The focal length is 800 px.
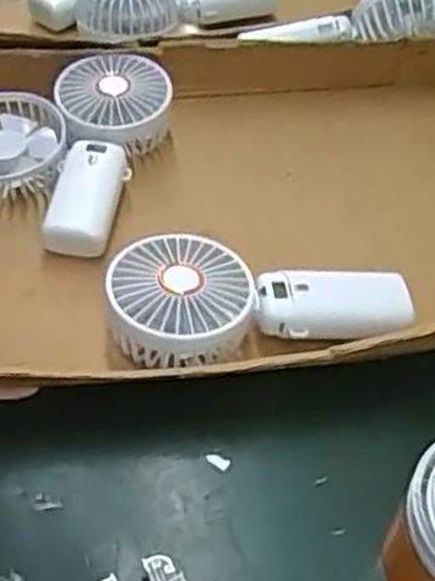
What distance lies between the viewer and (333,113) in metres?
0.70

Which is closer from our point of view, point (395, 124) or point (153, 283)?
point (153, 283)

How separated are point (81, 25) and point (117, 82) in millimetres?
135

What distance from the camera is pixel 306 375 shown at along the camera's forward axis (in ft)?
1.59

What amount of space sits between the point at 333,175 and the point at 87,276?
308 mm

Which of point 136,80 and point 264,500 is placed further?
point 136,80

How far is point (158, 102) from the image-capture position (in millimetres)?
601

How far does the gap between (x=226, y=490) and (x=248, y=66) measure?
37.0 centimetres

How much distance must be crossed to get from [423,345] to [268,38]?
313 mm

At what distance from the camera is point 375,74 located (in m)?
0.67

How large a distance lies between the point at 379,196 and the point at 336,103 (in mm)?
110

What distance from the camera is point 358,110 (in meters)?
0.70

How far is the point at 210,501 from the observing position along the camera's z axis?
424 mm

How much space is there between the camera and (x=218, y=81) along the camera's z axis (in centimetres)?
66.5

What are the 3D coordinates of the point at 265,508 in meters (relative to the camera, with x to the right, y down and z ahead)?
(0.025, 0.117, 0.424)

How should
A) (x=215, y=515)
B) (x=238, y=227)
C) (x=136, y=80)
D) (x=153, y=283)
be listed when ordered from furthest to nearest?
(x=238, y=227)
(x=136, y=80)
(x=153, y=283)
(x=215, y=515)

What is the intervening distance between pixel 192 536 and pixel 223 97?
1.297 ft

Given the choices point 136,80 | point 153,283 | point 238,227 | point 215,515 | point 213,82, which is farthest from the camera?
point 238,227

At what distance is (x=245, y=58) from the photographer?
654 millimetres

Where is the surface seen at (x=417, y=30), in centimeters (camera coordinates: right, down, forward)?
(15.9, -20.7, 66.1)

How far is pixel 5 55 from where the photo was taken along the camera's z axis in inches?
24.23

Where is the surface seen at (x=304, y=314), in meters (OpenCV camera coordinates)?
(0.052, 0.015, 0.482)

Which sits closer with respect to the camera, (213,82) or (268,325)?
(268,325)
